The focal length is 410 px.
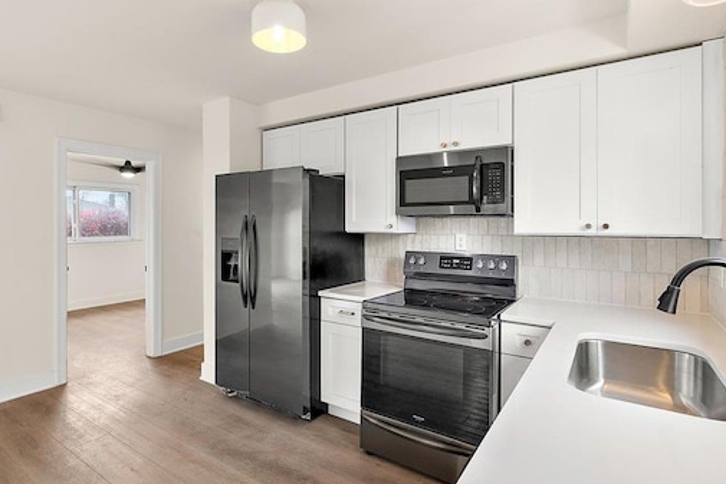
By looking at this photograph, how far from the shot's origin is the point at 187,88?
10.4ft

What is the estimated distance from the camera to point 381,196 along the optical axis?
2.97 meters

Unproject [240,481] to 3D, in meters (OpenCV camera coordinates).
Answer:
(-0.66, 1.29, 2.27)

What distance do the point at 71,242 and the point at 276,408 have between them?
5279 millimetres

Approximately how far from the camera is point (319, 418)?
300 centimetres

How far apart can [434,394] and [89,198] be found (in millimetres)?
6633

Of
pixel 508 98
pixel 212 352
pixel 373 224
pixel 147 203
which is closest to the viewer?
pixel 508 98

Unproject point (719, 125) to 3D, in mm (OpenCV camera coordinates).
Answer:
(1655, -545, 1975)

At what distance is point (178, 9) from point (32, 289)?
2790 mm

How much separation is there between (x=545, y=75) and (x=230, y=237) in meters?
2.44

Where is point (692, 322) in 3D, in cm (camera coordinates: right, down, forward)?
(160, 39, 210)

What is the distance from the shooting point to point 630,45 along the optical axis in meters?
2.08

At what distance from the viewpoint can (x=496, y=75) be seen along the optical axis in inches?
97.2

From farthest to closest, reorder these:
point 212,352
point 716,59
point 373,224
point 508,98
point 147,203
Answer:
point 147,203 > point 212,352 > point 373,224 > point 508,98 > point 716,59

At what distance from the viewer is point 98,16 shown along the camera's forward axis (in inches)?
80.0

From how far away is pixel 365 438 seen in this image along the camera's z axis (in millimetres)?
2537

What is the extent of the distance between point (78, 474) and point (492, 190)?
2.83 meters

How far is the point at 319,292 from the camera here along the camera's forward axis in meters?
2.94

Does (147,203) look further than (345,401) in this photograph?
Yes

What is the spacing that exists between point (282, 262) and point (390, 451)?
1380mm

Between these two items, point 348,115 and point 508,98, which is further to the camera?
point 348,115

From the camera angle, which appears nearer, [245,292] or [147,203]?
[245,292]

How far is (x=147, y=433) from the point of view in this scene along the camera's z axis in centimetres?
274
